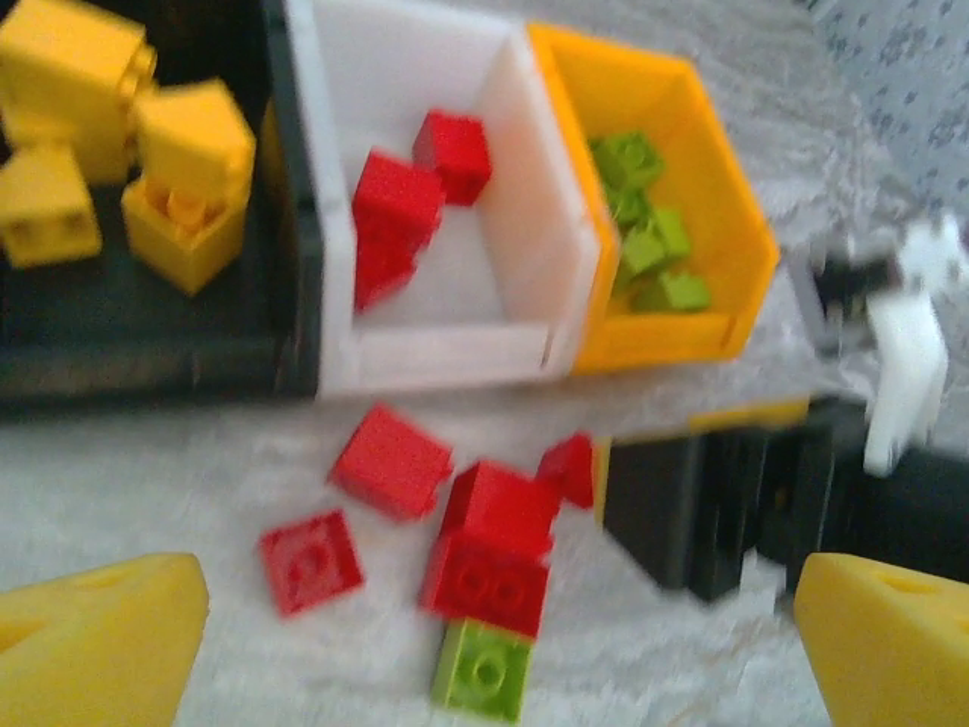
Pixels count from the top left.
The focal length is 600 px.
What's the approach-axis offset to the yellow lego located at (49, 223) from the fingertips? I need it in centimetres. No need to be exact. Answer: 16 centimetres
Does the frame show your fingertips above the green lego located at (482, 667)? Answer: yes
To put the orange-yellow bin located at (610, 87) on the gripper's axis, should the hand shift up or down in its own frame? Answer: up
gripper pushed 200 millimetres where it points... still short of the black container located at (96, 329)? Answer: no
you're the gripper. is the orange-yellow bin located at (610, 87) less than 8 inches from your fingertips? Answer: no
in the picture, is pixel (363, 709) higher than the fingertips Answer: no
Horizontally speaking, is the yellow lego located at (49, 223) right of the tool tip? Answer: no
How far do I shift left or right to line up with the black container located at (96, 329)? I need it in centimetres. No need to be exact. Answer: left 16 centimetres
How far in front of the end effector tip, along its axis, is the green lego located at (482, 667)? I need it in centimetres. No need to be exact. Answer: 9 centimetres
